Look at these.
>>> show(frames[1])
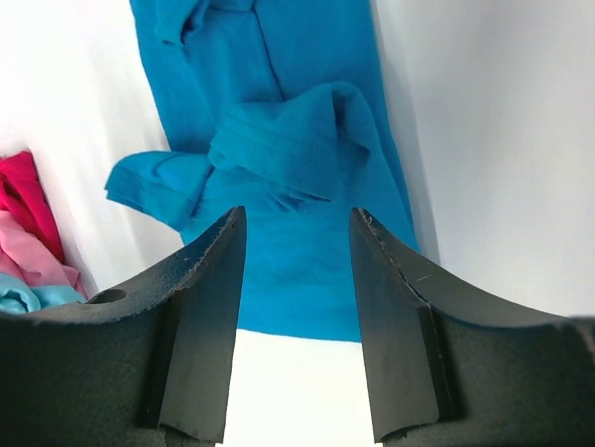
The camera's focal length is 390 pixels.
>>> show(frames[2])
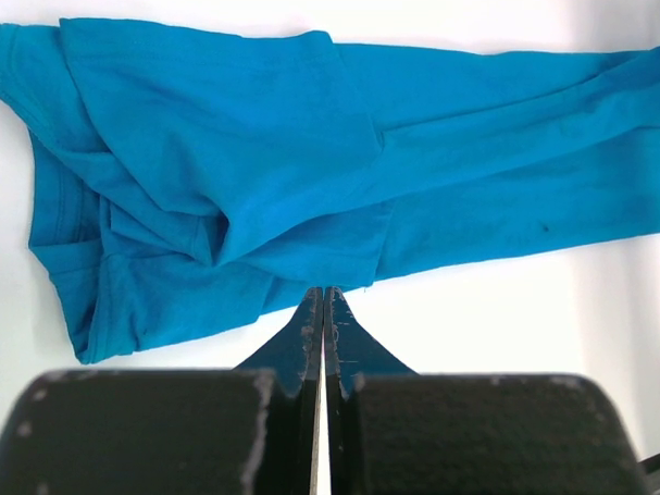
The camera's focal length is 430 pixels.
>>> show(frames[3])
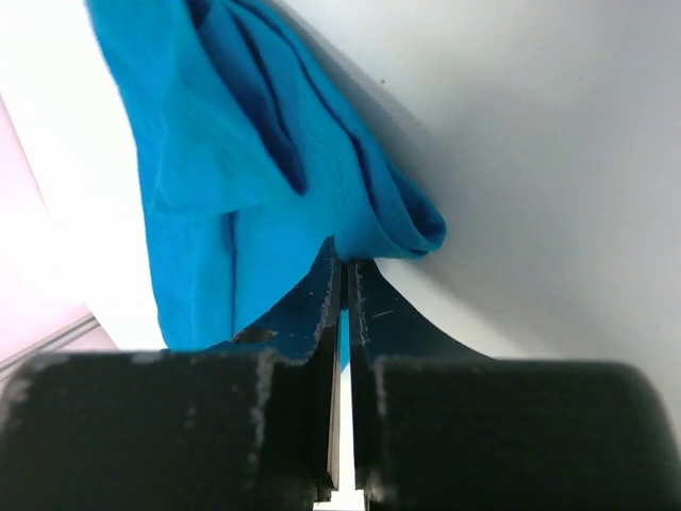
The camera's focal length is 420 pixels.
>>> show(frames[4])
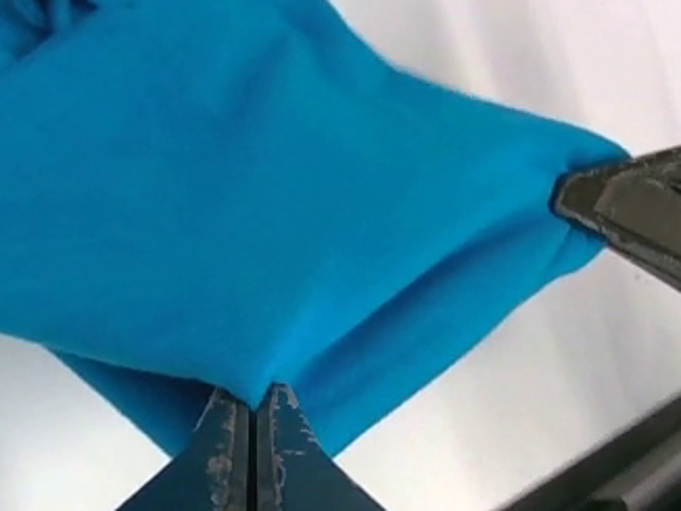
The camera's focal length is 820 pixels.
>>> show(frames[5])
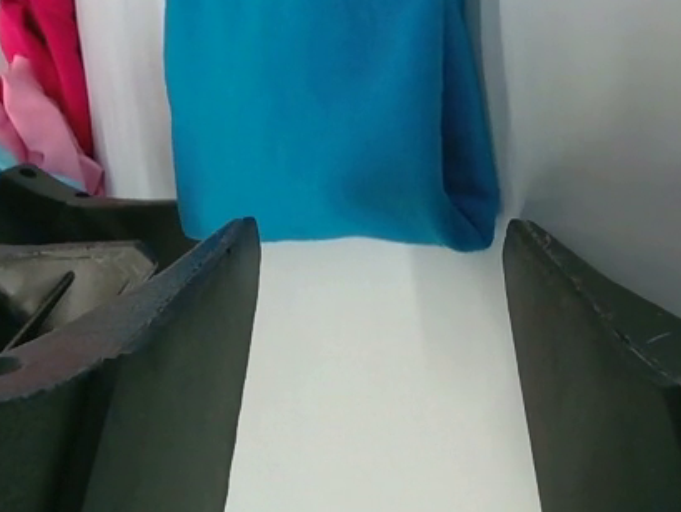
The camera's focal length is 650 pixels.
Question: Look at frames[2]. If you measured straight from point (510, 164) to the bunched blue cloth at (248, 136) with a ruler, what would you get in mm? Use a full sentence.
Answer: The vector from point (510, 164) to the bunched blue cloth at (248, 136) has a length of 203 mm.

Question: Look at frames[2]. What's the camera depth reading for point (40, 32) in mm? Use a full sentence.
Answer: Seen from the camera, point (40, 32) lies at a depth of 193 mm.

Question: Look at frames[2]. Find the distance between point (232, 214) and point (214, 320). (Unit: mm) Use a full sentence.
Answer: The real-world distance between point (232, 214) and point (214, 320) is approximately 60 mm.

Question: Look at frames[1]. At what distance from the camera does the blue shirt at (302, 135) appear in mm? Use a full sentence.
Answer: From the lens, the blue shirt at (302, 135) is about 186 mm away.

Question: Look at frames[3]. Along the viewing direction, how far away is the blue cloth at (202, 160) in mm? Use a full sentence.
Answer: The blue cloth at (202, 160) sits 174 mm from the camera.

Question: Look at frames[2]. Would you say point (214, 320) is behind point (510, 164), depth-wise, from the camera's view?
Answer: No

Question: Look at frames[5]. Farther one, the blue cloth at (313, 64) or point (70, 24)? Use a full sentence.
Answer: From the camera's viewpoint, the farther of the blue cloth at (313, 64) and point (70, 24) is point (70, 24).

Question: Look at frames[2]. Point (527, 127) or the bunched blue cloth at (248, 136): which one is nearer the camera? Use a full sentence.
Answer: Between point (527, 127) and the bunched blue cloth at (248, 136), the lens is nearest to the bunched blue cloth at (248, 136).

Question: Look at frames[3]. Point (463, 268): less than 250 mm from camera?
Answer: Yes

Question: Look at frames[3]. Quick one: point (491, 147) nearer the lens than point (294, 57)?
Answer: Yes

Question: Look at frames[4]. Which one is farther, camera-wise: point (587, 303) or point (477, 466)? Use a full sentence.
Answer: Comparing point (477, 466) and point (587, 303), the more distant object is point (587, 303).

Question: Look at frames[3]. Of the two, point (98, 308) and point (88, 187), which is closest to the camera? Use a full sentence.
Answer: Point (98, 308) and point (88, 187) differ in depth, and the closer of them is point (88, 187).

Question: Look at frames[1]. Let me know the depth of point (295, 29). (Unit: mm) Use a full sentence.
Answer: The distance between the camera and point (295, 29) comes out to 206 mm.

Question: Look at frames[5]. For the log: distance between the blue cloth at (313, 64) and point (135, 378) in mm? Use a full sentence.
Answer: The segment joining the blue cloth at (313, 64) and point (135, 378) has a length of 122 mm.

